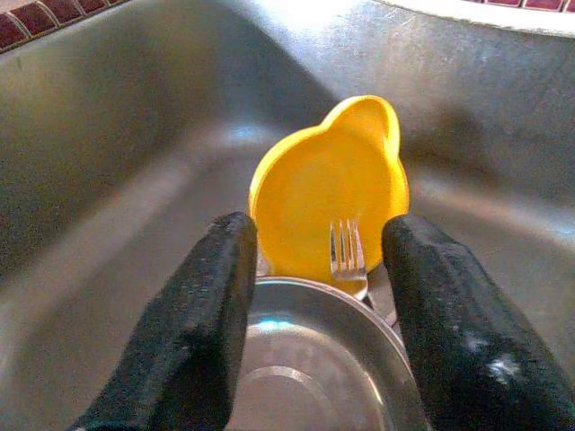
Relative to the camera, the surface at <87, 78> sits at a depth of 25 centimetres.
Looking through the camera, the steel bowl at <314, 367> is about 21 centimetres away.
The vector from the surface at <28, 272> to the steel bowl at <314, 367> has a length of 21 centimetres.
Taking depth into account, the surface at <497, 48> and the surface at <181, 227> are 24 centimetres apart.
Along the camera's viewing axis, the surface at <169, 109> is 31 centimetres out.
